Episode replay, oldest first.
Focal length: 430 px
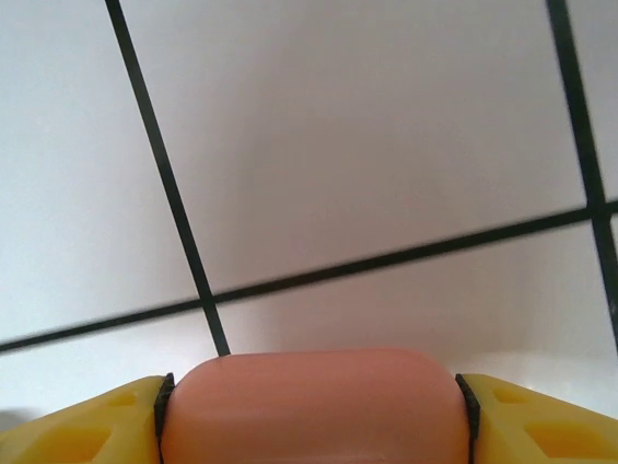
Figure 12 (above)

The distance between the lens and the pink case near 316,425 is 73 mm.
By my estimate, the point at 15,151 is 127 mm from the camera.
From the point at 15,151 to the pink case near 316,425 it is 118 mm.
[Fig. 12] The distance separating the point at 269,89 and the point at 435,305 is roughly 68 mm.
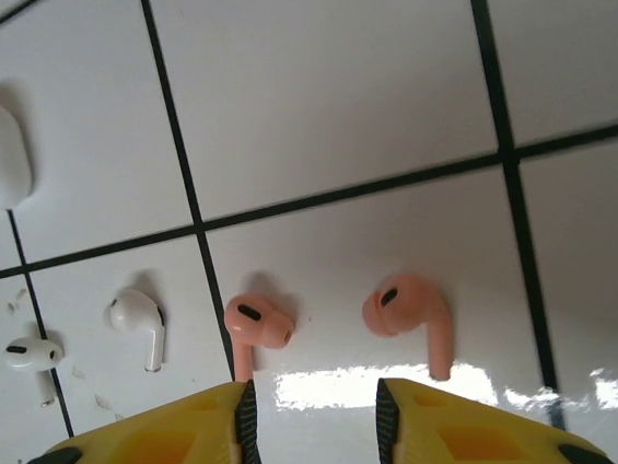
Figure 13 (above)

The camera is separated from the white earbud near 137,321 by 156 mm.
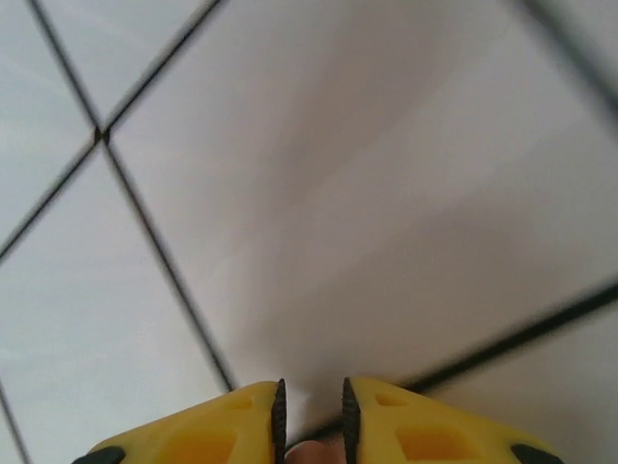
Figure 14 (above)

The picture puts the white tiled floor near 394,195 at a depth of 89 mm.
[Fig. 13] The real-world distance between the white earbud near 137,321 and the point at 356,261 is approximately 85 mm.
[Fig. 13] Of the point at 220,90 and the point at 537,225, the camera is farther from the point at 220,90.
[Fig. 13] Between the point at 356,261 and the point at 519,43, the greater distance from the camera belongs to the point at 356,261.
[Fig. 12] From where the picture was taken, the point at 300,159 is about 109 mm away.
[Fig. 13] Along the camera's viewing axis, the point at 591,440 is 111 mm out.
